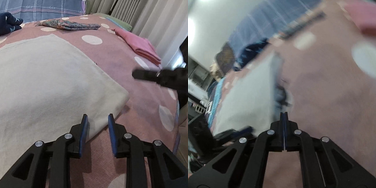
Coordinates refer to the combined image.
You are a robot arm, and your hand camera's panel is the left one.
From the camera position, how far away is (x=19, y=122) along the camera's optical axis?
0.308 feet

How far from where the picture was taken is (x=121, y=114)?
151 mm

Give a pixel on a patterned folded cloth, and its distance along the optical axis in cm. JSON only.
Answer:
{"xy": [69, 24], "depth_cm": 30.5}

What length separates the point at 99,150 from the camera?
105 millimetres

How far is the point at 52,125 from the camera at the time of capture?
108 mm

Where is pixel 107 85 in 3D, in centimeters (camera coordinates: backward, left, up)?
(-17.4, -2.4, 1.5)

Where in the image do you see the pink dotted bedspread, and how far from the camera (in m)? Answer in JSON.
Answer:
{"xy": [142, 90], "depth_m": 0.216}

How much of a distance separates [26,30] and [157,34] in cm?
116.0

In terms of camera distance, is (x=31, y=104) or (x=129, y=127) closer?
(x=31, y=104)

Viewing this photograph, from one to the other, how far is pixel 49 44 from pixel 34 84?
0.440 feet

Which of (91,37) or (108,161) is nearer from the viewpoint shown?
(108,161)

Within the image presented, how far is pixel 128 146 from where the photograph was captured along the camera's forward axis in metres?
0.070

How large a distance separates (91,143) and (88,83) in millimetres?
93

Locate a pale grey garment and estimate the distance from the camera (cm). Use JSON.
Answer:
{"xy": [34, 87], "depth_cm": 12.9}

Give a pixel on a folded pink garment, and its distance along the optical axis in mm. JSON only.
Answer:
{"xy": [142, 47], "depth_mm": 360}

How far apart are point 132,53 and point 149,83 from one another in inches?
5.80

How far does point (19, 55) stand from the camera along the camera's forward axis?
0.539ft

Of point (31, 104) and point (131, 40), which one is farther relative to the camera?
point (131, 40)

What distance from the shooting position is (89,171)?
0.279 ft

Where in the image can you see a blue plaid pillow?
(31,2)

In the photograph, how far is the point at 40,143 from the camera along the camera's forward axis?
0.231ft

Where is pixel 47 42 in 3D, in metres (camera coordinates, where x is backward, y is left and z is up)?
(-0.219, 0.123, 0.134)
